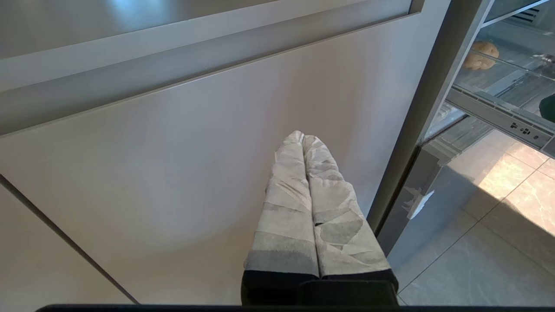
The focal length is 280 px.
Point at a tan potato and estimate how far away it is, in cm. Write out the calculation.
Position in the image: (477, 62)
Edges: (476, 69), (489, 42)
Apparent size = sqrt((489 - 476)^2 + (69 - 42)^2) = 30 px
Actual size: about 6.7 cm
Distance = focal length * actual size / apparent size = 280 * 6.7 / 30 = 62.5 cm
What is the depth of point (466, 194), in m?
1.043
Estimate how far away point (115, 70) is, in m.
0.201
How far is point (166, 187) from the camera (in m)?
0.287
